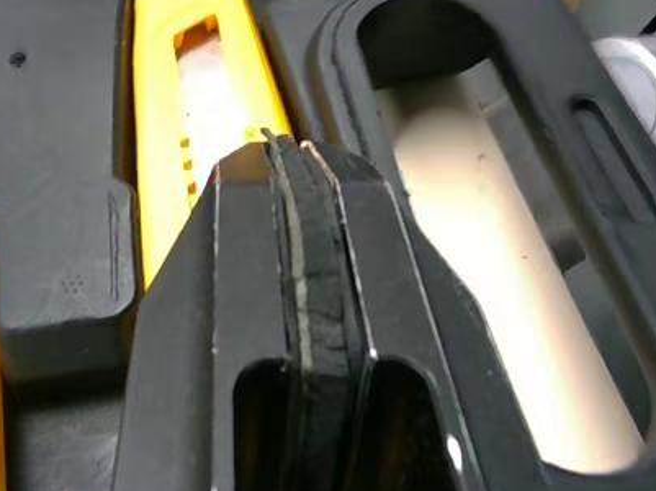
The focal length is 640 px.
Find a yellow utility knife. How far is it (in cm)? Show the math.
Pixel: (213, 81)
Edge pixels: (136, 128), (288, 123)
Size in pixels = √((288 − 136)² + (128 − 123)²) = 152 px
Actual size ≈ 2.8 cm
Depth = focal length × actual size / size in pixels = 640 × 2.8 / 152 = 11.8 cm
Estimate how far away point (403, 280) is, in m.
0.063
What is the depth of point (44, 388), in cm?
9.8
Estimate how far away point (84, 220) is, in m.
0.102
